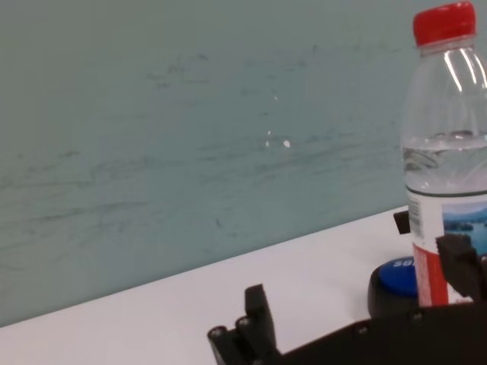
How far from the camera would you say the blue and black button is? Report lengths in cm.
approximately 35.3 cm

